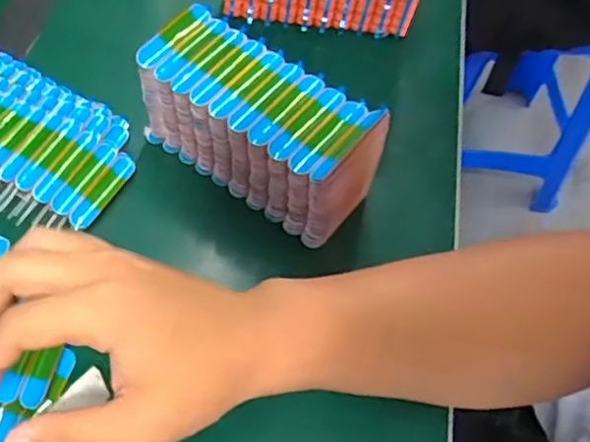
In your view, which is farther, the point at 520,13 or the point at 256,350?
the point at 520,13

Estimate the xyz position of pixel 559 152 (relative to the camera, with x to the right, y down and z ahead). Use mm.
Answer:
(493, -135, 1348)

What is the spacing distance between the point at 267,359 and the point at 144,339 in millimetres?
64

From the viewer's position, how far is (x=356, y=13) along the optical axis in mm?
542

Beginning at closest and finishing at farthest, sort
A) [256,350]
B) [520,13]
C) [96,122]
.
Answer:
[256,350] < [96,122] < [520,13]

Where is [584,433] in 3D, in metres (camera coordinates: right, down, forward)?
(0.180, 0.136, 0.459)

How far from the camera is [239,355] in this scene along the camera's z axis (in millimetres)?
301

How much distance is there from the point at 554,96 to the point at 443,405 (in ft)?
4.383

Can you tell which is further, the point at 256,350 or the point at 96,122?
the point at 96,122

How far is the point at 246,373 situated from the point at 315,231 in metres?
0.138

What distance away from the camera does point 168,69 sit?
0.397 metres

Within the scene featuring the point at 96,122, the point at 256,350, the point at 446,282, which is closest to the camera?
the point at 256,350

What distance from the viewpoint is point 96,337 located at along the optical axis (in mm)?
268

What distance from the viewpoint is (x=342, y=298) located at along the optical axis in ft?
1.096

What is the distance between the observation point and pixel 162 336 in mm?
280

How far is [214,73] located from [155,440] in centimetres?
22.5

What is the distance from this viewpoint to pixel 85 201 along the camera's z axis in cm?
40.9

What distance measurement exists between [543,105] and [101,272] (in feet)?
4.808

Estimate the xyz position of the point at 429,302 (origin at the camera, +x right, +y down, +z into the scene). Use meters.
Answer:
(0.063, 0.040, 0.338)

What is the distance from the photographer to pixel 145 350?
0.276 metres

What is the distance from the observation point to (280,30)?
557mm

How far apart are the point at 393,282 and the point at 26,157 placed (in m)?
0.252

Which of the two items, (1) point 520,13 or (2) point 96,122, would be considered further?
(1) point 520,13
